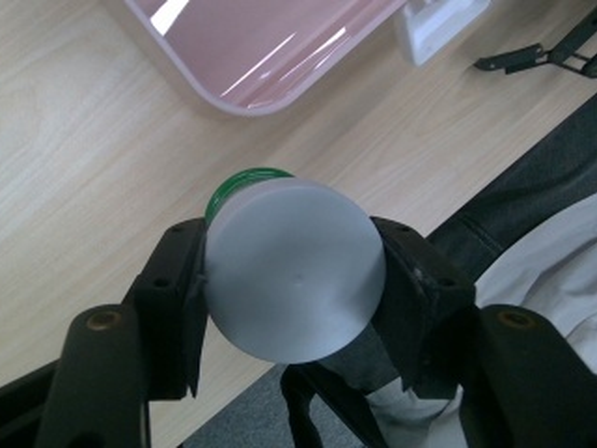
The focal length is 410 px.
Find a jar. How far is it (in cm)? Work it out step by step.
Pixel: (291, 280)
Edges: (291, 363), (299, 180)
Size in the image = sqrt((299 - 291)**2 + (363 - 180)**2) = 183 px
Real size ~ 4.1 cm
Depth = focal length * real size / size in the image = 410 * 4.1 / 183 = 9.2 cm
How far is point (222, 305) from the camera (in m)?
0.09
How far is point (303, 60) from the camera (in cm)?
26.7
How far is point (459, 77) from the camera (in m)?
0.29
